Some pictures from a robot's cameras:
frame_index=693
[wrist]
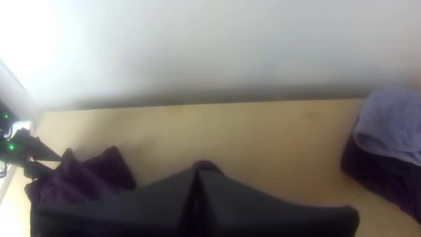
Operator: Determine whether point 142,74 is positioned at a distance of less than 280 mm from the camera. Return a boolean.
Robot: false
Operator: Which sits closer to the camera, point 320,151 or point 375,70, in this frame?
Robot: point 320,151
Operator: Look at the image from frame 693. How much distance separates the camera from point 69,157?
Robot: 512 mm
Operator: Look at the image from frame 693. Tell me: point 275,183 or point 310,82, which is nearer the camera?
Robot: point 275,183
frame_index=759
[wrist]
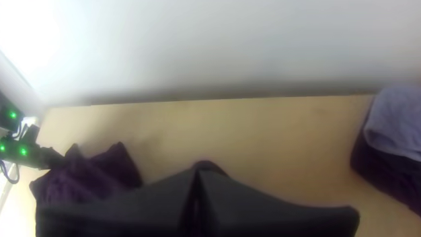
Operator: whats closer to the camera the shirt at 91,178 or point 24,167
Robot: the shirt at 91,178
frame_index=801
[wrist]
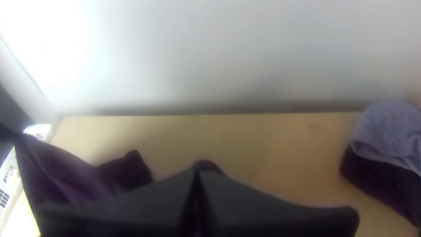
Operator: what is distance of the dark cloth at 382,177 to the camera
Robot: 301 mm
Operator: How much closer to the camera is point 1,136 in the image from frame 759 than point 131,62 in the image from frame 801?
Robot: 328 mm
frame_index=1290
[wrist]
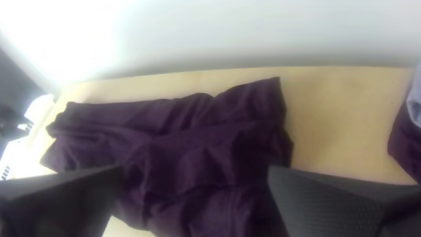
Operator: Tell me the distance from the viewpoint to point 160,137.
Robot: 362 mm
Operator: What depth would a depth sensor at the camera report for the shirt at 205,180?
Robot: 263 mm
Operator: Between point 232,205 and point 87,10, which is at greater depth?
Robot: point 87,10
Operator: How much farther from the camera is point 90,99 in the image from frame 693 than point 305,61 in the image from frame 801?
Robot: 299 mm
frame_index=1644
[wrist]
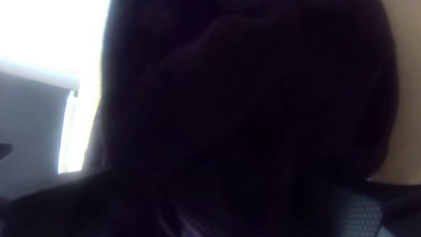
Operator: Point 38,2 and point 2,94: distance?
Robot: 1123 mm
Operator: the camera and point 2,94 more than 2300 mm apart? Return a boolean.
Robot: false
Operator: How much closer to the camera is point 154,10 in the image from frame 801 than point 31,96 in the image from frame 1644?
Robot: 738 mm
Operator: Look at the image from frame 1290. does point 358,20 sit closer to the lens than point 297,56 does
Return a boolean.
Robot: true
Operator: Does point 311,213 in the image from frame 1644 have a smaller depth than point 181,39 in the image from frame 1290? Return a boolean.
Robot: true
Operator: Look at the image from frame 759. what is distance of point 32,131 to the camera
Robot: 432 mm
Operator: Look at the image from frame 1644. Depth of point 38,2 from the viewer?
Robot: 485 mm
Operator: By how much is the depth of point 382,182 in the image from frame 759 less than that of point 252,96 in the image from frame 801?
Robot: 366 mm
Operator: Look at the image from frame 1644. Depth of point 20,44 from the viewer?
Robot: 734 mm
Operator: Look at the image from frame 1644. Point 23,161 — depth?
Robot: 1163 mm
